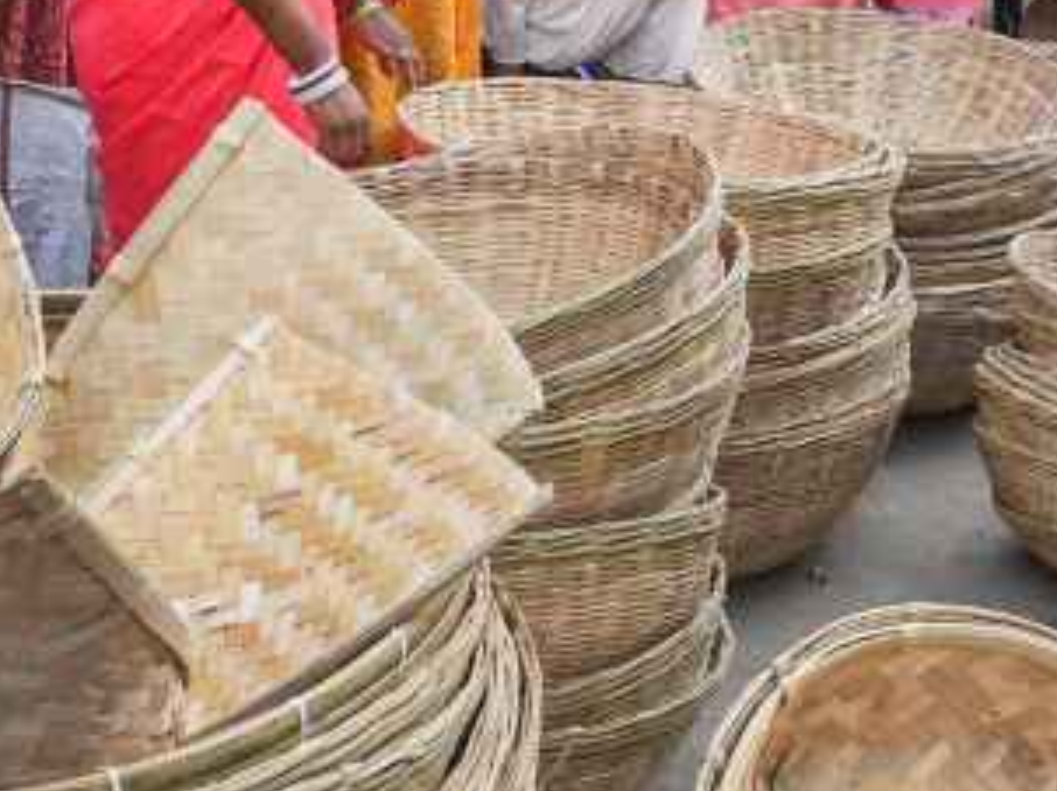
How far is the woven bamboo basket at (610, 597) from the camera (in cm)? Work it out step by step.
Edge pixels: (496, 574), (725, 525)
True size ≈ 26.4 cm
Size in pixels = sqrt((725 - 496)^2 + (574 - 525)^2) = 234 px
Focal length ≈ 2410 px
Distance from the camera = focal length * true size / size in pixels = 2410 * 26.4 / 234 = 271.9 cm
